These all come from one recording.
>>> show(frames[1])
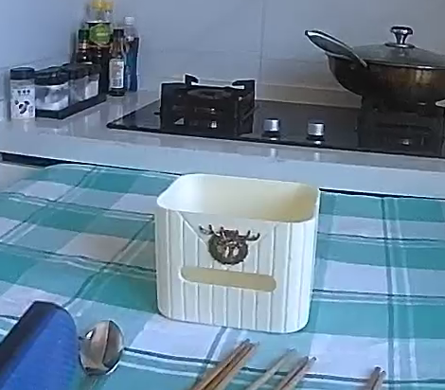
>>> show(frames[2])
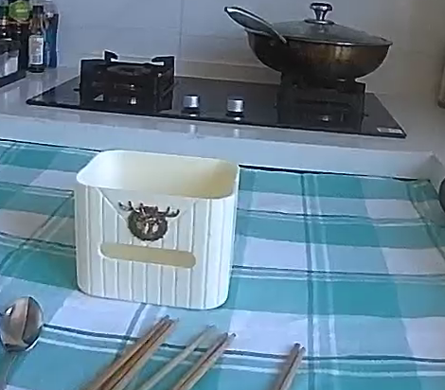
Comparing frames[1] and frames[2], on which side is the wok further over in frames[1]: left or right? right
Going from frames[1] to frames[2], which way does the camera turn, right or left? right
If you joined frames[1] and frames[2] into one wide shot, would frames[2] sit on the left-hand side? no
